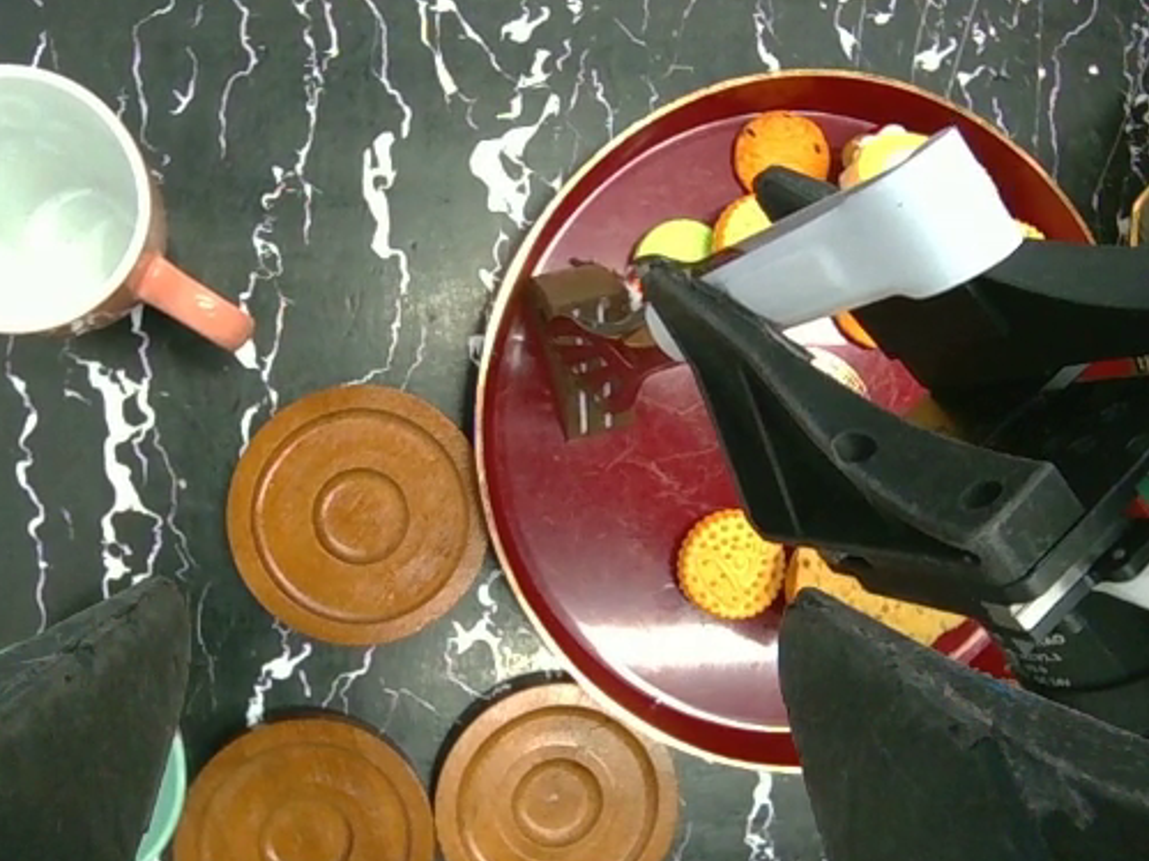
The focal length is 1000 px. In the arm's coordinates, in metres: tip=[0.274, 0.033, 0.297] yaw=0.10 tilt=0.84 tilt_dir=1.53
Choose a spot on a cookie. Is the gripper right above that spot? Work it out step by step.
Cookie: pixel (726, 558)
Spot straight below the gripper: (383, 487)
Offset right in the picture: about 0.148 m
Offset up in the picture: about -0.032 m
Picture right, in the arm's axes = (cos(yaw), sin(yaw)) = (cos(0.10), sin(0.10)) = (0.995, 0.100)
Picture up, in the arm's axes = (-sin(yaw), cos(yaw)) = (-0.100, 0.995)
Move = offset right * picture right + offset up * picture up = 0.148 * (0.995, 0.100) + (-0.032) * (-0.100, 0.995) = (0.150, -0.017) m
New position = tip + move = (0.274, 0.033) + (0.150, -0.017) = (0.424, 0.016) m
Distance to move = sqrt(0.150^2 + (-0.017)^2) = 0.151 m
Lined up (within 0.02 m)? 0.151 >= 0.02, so no
